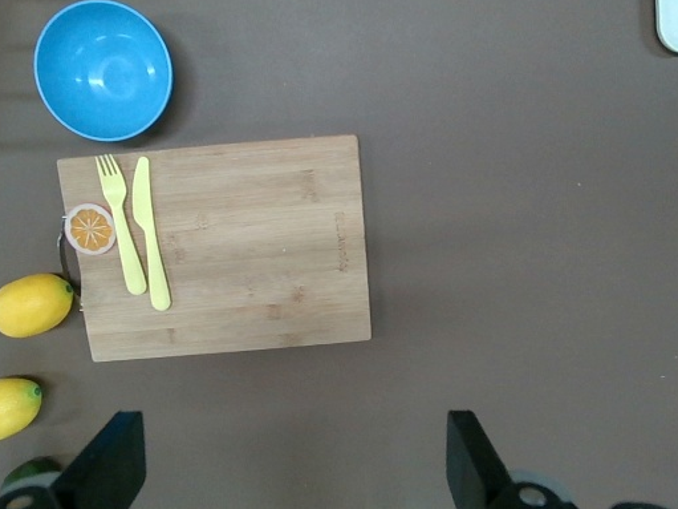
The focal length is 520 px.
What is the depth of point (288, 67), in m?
0.56
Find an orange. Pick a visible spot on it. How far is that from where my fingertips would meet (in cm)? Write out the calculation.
Where the fingertips would meet: at (297, 422), depth ~ 16.4 cm
Orange: at (90, 231), depth ~ 56.6 cm
Ahead = object depth - fingertip depth = 56.6 - 16.4 = 40.2 cm
Right of the fingertips ~ -25.3 cm
Down from the fingertips ~ -5.8 cm
Straight-line distance = sqrt(ahead**2 + right**2 + down**2) = sqrt(40.2**2 + (-25.3)**2 + (-5.8)**2) = 47.9 cm
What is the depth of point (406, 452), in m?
0.65
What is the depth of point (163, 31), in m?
0.55
